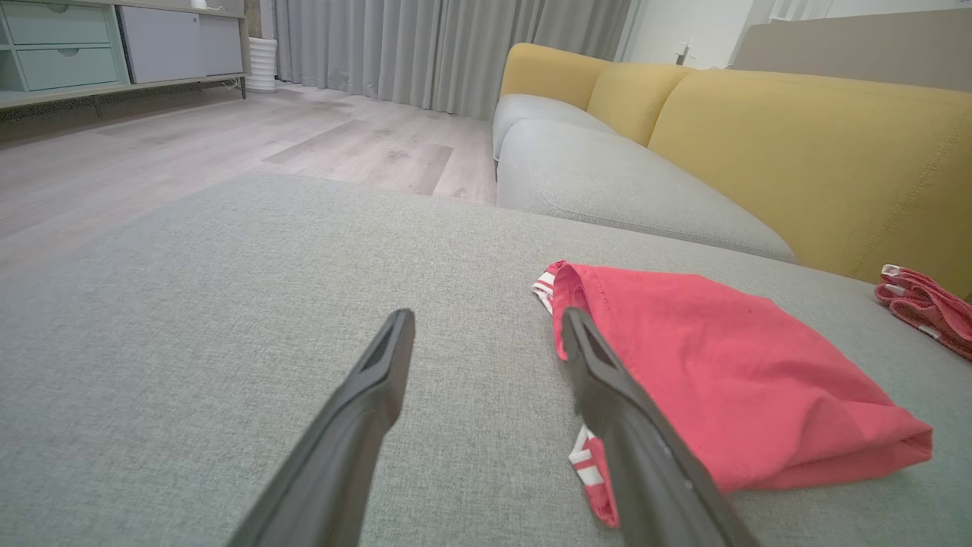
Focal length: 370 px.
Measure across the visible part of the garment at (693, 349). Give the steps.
Actual size ~ 19.8 cm
Edge pixels: (593, 266), (853, 480)
Size in pixels = sqrt((853 - 593)**2 + (480 - 266)**2) = 337 px
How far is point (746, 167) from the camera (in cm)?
96.1
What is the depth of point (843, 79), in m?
0.794
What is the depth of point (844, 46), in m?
1.060
